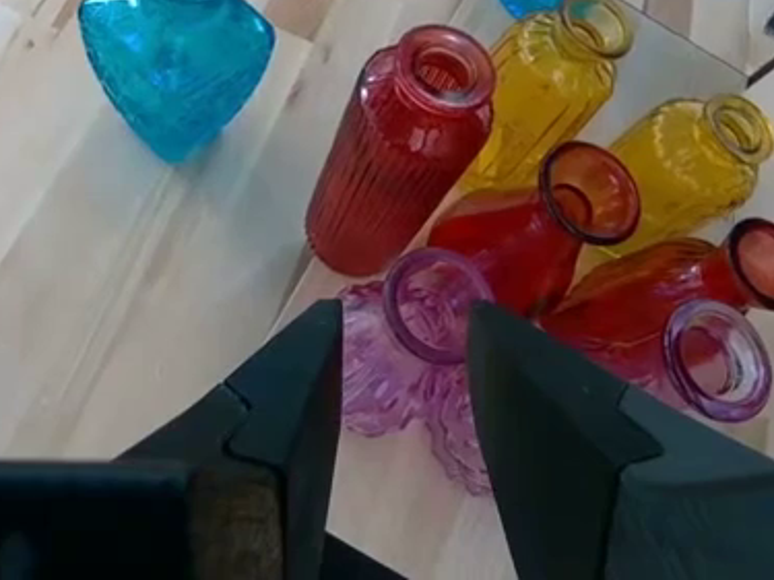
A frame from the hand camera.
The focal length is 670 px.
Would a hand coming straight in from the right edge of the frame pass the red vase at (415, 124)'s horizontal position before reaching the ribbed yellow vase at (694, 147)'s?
No.

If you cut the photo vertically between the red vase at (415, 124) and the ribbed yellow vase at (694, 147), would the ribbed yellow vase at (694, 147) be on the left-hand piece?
No.

